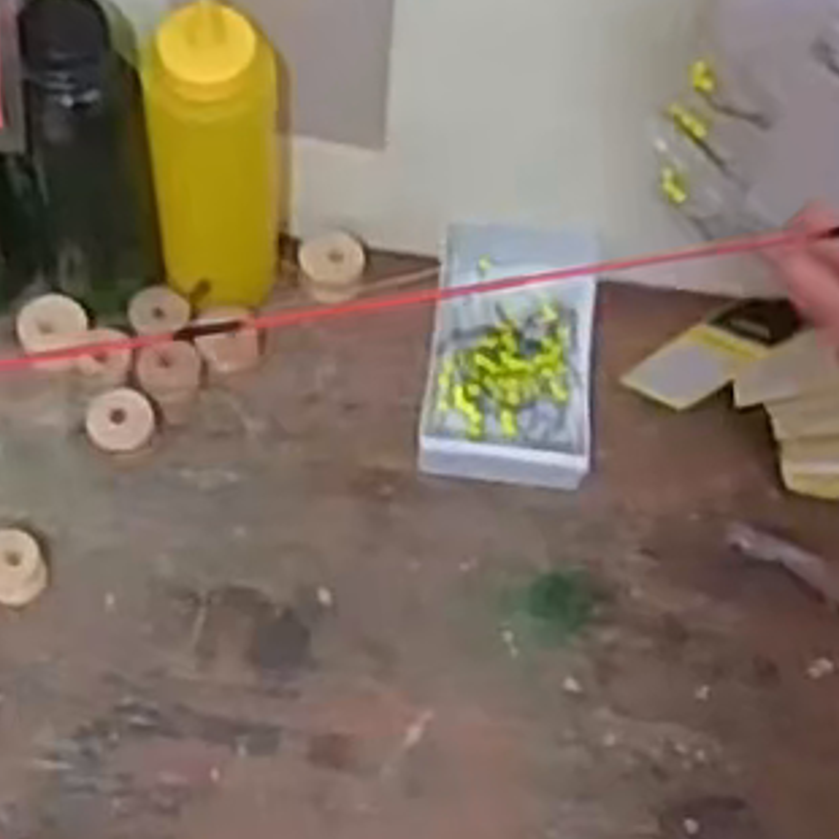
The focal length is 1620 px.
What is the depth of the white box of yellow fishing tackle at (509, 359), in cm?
83.5
